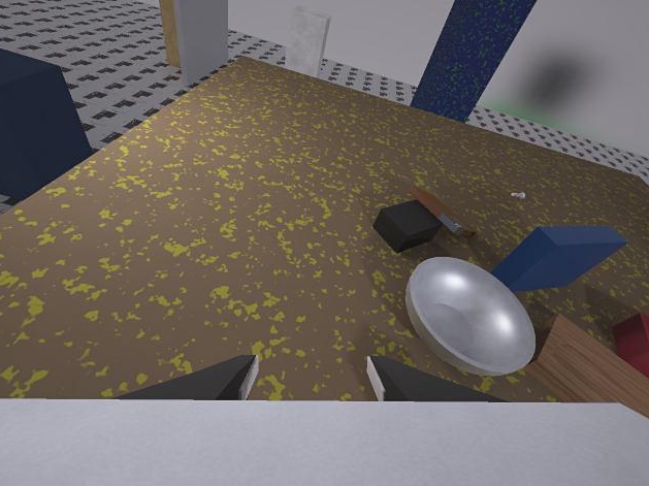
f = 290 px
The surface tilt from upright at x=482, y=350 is 57°.
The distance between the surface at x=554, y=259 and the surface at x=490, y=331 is 10.9 cm.
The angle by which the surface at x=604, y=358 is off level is 0°.
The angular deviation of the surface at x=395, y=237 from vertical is 0°.
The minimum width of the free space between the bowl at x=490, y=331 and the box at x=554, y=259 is 4.3 cm.
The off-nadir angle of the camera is 46°.
